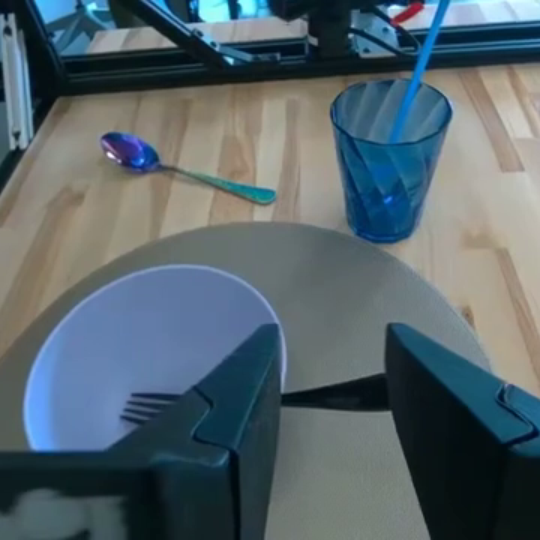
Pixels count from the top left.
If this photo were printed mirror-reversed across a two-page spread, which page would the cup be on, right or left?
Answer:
Left
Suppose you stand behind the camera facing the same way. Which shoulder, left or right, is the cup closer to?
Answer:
Right
